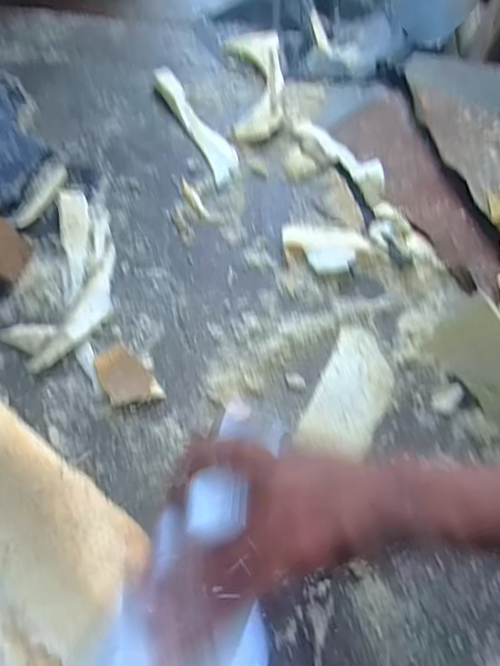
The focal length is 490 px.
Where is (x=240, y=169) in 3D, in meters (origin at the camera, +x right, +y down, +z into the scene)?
(-0.014, -0.234, 0.704)

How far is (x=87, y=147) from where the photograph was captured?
71.6cm

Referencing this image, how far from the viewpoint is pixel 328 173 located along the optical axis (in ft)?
2.30

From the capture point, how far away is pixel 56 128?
0.72 metres

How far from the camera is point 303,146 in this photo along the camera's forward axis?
714 mm

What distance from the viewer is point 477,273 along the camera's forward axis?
633mm

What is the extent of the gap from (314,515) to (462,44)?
3.405 ft

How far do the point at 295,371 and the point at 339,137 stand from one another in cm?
37.2

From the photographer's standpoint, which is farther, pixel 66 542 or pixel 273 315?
pixel 273 315

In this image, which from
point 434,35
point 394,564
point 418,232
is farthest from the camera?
point 434,35

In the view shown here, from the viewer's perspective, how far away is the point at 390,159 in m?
0.71

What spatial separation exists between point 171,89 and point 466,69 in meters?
0.47

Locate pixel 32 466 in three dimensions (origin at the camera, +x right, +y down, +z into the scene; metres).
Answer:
(-0.128, 0.079, 0.290)

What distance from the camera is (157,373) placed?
58.1cm

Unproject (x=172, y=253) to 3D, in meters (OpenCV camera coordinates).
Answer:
(-0.102, -0.105, 0.652)

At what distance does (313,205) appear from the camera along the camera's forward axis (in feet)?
2.25

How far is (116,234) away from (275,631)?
0.50m

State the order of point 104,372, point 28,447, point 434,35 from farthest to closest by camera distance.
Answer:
point 434,35, point 104,372, point 28,447

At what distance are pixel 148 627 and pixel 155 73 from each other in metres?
0.74

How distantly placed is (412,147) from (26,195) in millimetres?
551

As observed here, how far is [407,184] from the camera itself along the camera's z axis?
2.299 ft

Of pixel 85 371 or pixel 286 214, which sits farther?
pixel 286 214

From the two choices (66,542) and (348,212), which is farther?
(348,212)
